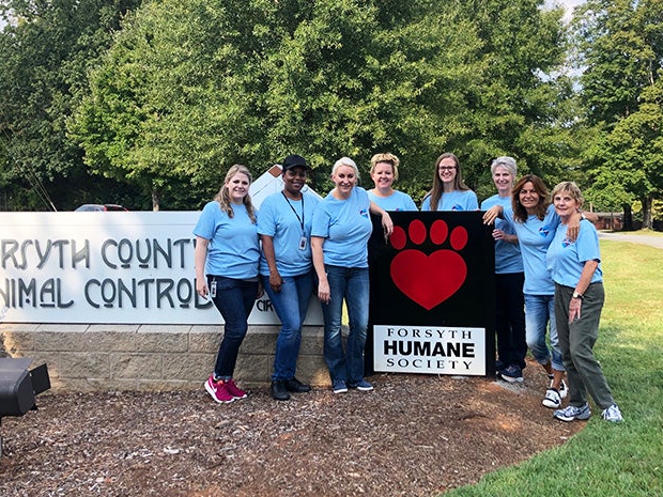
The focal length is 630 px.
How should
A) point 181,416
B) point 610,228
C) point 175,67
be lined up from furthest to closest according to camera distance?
1. point 610,228
2. point 175,67
3. point 181,416

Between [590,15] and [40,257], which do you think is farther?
[590,15]

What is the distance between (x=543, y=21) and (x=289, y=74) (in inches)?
713

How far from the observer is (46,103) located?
38486 millimetres

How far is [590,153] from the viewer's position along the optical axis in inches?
1461

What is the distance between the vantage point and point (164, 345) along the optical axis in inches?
195

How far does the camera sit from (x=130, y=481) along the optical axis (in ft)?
10.9

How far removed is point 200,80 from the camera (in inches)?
749

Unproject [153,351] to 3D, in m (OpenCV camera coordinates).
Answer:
(-1.39, 0.80, 4.95)

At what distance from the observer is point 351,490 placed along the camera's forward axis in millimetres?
3203

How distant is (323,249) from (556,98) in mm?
27874

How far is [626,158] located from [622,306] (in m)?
33.4

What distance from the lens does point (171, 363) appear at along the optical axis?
16.2 feet

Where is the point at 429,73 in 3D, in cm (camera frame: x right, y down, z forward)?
(277, -496, 1796)

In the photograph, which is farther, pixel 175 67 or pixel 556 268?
pixel 175 67

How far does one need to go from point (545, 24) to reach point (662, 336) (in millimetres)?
25296

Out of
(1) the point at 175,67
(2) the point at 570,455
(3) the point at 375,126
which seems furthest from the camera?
(1) the point at 175,67

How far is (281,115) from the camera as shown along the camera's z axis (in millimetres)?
17093

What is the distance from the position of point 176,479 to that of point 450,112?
2008cm

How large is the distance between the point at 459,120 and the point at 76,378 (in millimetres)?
20432

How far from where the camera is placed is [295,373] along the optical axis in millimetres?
4926

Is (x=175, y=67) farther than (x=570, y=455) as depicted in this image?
Yes

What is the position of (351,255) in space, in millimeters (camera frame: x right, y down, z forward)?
(144, 54, 4609)
